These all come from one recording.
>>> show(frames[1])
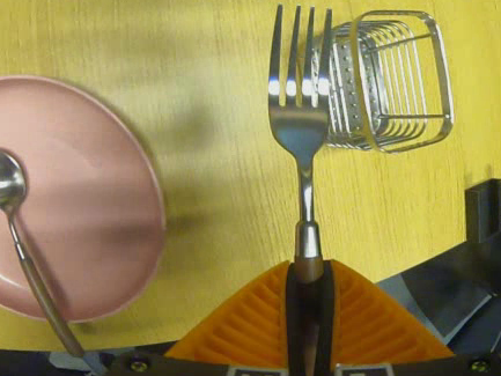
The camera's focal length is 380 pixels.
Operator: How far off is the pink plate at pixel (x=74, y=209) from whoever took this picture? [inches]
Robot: 10.5 in
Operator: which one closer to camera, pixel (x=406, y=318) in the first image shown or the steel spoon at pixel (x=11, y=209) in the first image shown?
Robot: pixel (x=406, y=318) in the first image shown
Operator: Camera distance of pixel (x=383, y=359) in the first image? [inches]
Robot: 3.3 in
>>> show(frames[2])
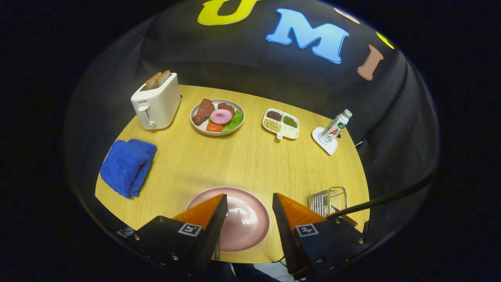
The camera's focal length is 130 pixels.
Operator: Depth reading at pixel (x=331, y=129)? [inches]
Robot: 18.3 in
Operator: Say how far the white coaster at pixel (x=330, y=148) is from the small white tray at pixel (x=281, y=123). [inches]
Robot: 10.2 in
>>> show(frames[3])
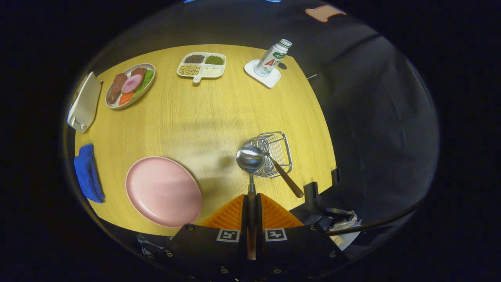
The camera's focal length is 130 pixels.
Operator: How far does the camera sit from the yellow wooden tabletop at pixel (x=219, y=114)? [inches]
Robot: 13.2 in
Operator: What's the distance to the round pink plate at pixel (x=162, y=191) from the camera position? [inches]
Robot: 9.0 in
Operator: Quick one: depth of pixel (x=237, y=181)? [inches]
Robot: 12.3 in
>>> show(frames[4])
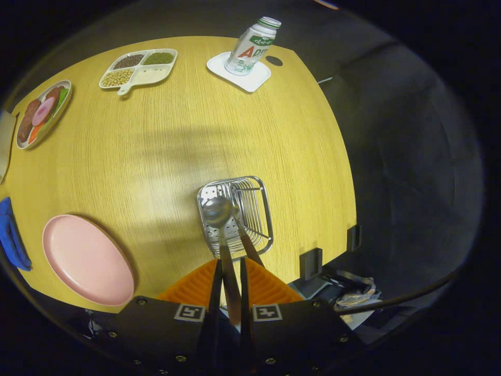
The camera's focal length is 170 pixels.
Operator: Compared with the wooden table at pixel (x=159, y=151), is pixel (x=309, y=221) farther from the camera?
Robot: yes
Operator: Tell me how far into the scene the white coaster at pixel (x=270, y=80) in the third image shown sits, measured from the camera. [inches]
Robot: 16.7 in
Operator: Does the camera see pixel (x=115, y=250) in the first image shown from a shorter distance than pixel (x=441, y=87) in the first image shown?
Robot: yes
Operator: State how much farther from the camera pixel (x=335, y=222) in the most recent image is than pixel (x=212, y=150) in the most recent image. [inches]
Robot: 4.2 in
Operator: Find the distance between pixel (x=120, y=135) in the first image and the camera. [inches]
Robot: 10.1 in
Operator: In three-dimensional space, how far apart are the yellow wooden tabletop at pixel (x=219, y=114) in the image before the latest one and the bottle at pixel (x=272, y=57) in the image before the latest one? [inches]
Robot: 10.5 in
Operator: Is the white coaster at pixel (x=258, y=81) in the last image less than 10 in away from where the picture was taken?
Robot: no
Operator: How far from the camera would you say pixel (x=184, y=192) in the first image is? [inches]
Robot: 11.6 in
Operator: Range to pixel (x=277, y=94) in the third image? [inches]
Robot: 17.2 in
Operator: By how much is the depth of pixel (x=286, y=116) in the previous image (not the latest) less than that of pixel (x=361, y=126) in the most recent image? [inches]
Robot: 4.0 in
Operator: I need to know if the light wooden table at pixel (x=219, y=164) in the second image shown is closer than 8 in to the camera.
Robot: no
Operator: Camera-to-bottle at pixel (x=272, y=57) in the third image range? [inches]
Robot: 12.2 in
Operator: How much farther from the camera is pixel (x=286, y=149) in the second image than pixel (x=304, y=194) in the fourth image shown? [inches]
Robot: 4.4 in
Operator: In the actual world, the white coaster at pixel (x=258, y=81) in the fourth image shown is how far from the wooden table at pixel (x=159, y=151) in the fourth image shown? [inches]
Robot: 11.2 in
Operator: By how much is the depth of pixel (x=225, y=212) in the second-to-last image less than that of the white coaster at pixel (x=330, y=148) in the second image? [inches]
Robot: 16.2 in
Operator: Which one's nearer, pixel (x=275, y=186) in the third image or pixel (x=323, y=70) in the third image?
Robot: pixel (x=275, y=186) in the third image
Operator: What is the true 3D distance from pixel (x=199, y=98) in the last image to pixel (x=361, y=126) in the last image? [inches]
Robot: 23.3 in
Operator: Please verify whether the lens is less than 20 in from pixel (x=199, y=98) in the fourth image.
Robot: yes
